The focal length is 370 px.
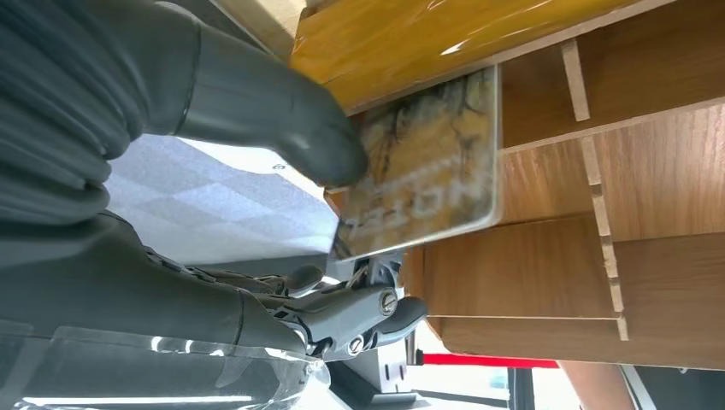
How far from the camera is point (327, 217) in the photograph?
8.254 ft

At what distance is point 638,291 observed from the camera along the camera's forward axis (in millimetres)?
190

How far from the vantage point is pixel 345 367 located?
1268 mm

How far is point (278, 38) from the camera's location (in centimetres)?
19.2

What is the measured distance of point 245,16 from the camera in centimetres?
18.0

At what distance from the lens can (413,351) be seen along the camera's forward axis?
1540 millimetres
